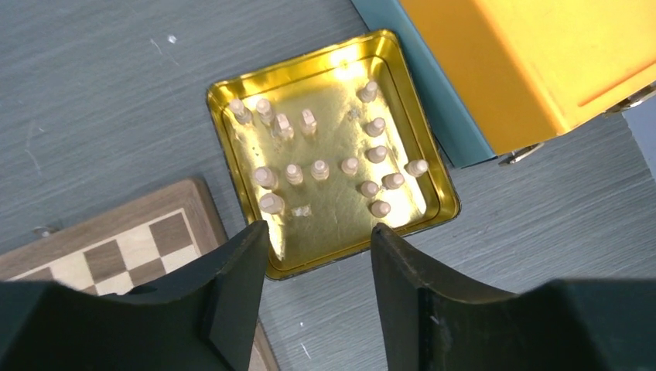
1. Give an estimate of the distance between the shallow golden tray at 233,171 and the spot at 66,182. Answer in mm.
178 millimetres
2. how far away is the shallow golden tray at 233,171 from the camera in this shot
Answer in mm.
276 millimetres
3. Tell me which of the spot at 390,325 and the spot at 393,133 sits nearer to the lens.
the spot at 390,325
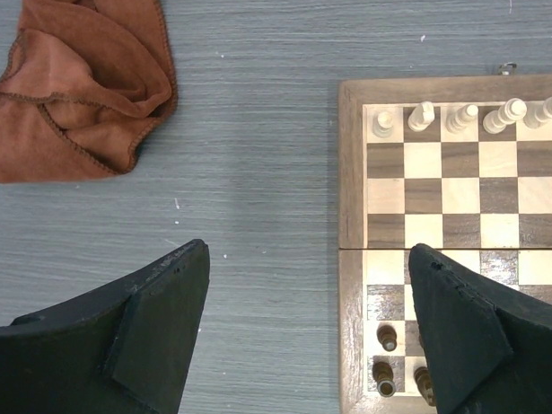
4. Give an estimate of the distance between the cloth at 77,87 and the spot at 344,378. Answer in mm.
315 millimetres
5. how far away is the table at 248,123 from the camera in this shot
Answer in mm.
365 millimetres
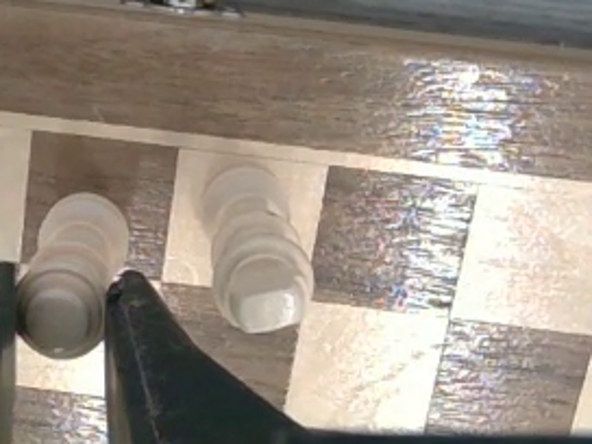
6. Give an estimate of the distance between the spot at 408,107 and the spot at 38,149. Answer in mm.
75 millimetres
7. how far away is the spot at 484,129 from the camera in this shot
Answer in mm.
200 millimetres
